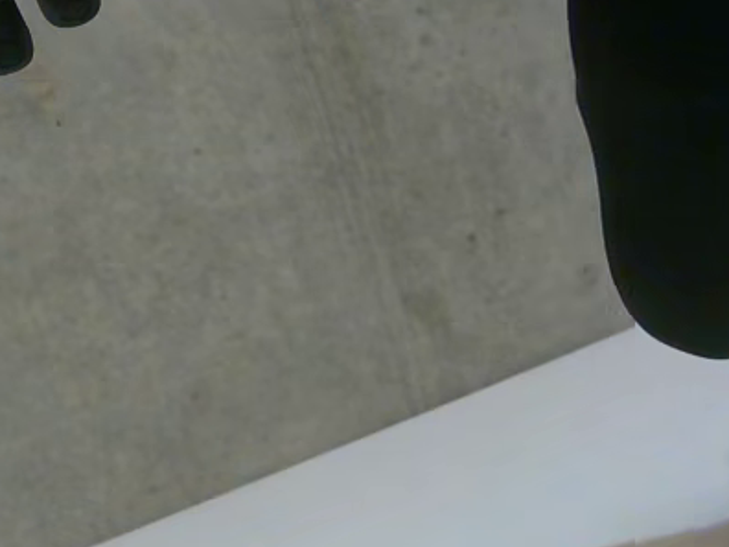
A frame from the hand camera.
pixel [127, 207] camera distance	0.636 meters
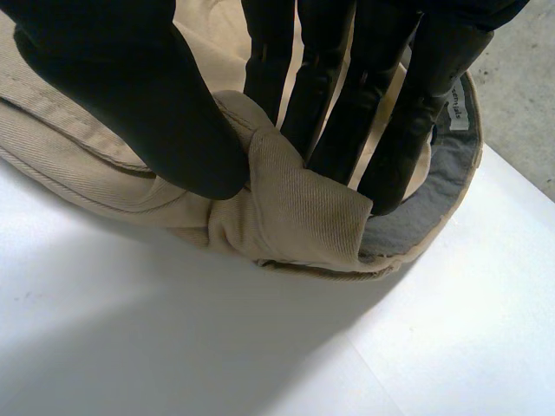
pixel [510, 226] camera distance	0.415 meters
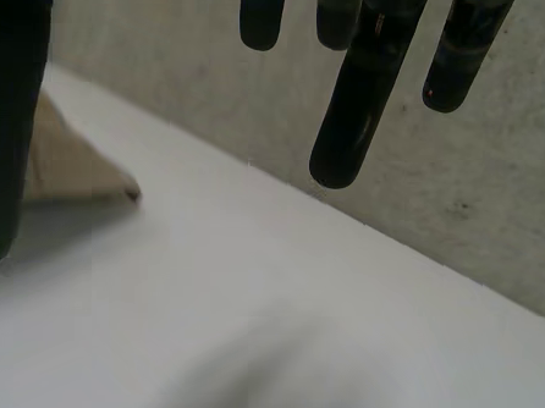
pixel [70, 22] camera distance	0.849 meters
